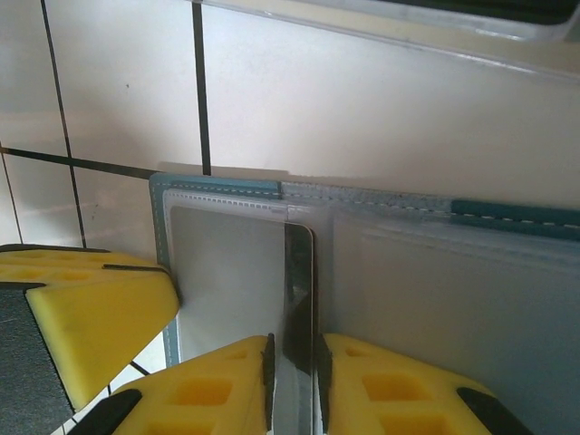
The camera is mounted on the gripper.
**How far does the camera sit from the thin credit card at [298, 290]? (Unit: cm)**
9.7

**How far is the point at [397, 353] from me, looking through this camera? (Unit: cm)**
7.8

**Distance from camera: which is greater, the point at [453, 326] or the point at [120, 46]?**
point at [120, 46]

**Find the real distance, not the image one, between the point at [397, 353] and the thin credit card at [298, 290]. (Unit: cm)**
3.0

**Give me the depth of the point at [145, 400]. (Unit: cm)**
6.1

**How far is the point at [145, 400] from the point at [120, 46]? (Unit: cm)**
11.9

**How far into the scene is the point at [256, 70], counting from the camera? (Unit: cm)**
9.2

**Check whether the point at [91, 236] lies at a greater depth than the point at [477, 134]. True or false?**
true

